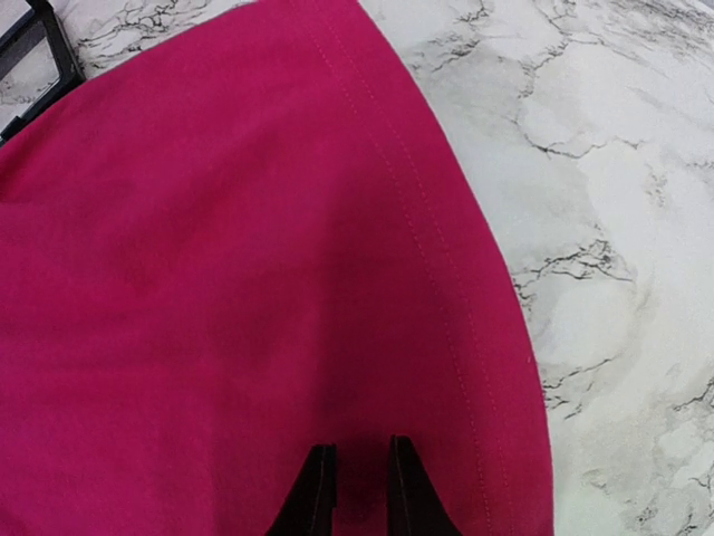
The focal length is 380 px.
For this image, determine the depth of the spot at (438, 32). 11.9 centimeters
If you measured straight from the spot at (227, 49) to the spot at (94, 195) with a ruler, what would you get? 6.8 centimeters
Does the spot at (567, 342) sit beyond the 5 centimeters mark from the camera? Yes
